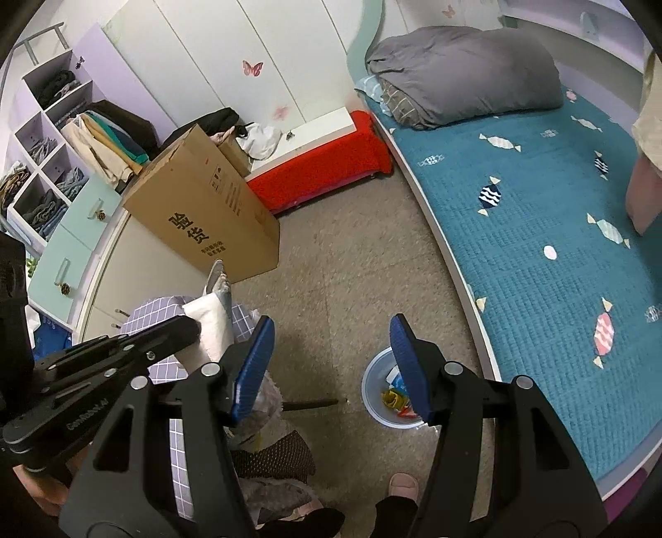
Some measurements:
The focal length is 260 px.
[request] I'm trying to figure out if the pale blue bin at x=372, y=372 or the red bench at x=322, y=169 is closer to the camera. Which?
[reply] pale blue bin
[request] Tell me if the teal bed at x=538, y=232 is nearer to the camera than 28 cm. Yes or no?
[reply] no
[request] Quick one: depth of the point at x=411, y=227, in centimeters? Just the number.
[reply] 119.9
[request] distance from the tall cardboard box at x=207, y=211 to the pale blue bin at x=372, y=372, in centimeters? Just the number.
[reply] 94.7
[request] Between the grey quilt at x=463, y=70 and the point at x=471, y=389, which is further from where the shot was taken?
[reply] grey quilt at x=463, y=70
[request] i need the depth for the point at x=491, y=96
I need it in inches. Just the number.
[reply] 27.9
